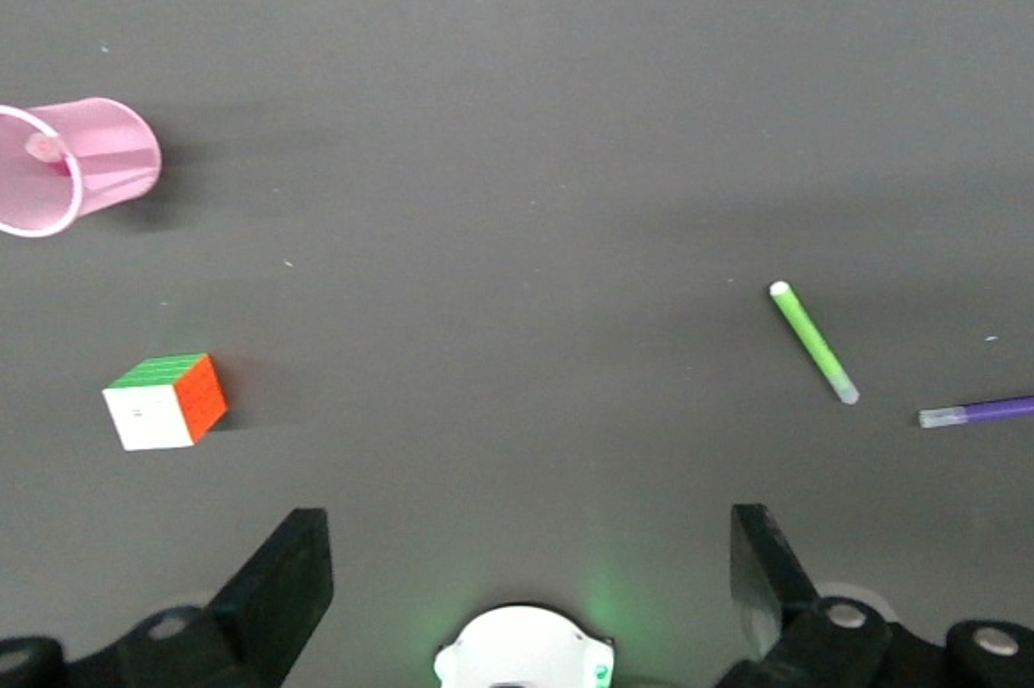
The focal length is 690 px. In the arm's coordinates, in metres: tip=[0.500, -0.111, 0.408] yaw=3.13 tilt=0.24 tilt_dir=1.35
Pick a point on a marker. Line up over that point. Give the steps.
Marker: pixel (781, 291)
Going straight down, the gripper lands at: (588, 200)
Error right in the picture ≈ 0.158 m
Error up in the picture ≈ -0.075 m
Picture right, in the arm's axes = (cos(yaw), sin(yaw)) = (cos(3.13), sin(3.13)) = (-1.000, 0.012)
Picture up, in the arm's axes = (-sin(yaw), cos(yaw)) = (-0.012, -1.000)
Move = error right × picture right + error up × picture up = 0.158 × (-1.000, 0.012) + (-0.075) × (-0.012, -1.000) = (-0.157, 0.077) m
Goal = tip + move = (0.500, -0.111) + (-0.157, 0.077) = (0.343, -0.034) m
Length of the move = √((-0.157)² + 0.077²) = 0.175 m
Lined up already (within 0.02 m)? 0.175 ≥ 0.02, so no
